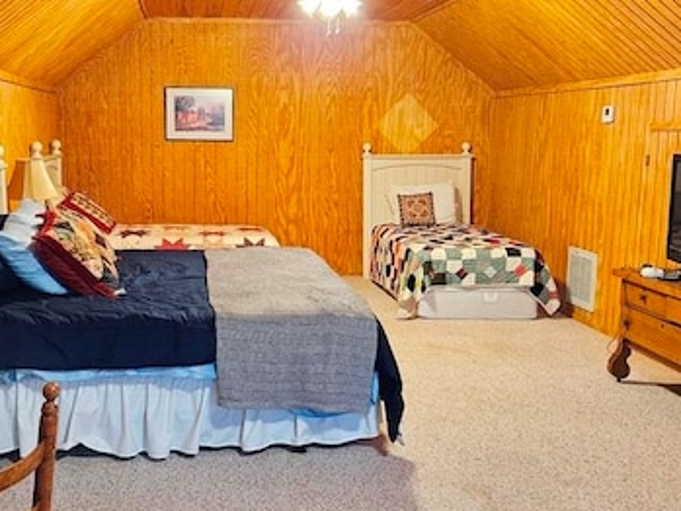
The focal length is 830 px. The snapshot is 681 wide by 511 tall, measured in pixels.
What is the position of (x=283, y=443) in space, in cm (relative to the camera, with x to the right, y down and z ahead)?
(-25, 81, 358)

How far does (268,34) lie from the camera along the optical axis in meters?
7.22

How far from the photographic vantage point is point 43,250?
11.5ft

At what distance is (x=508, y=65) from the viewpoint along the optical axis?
22.3ft

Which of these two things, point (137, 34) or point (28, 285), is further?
point (137, 34)

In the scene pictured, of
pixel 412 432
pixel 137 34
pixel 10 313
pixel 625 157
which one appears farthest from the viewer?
pixel 137 34

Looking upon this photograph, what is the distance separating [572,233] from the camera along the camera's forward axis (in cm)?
634

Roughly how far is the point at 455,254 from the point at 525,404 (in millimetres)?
1975

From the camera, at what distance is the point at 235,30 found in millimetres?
7165

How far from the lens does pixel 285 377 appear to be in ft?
11.1

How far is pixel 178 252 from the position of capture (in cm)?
502

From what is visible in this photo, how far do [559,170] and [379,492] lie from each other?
396 centimetres

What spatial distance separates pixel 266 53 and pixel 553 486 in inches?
195

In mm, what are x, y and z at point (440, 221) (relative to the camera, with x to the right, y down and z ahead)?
(849, -293, 7347)

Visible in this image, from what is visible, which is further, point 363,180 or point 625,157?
point 363,180

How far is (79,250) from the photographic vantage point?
363 cm

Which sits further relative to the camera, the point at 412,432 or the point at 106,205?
the point at 106,205

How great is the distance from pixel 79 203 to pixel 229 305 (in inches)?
80.0

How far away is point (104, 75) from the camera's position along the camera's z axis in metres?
7.03

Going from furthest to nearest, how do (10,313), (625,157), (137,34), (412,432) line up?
(137,34) > (625,157) > (412,432) > (10,313)

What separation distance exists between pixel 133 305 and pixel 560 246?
3.98m

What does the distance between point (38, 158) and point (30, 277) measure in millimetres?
2115

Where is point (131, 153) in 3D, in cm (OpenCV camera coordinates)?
(-182, -89, 715)
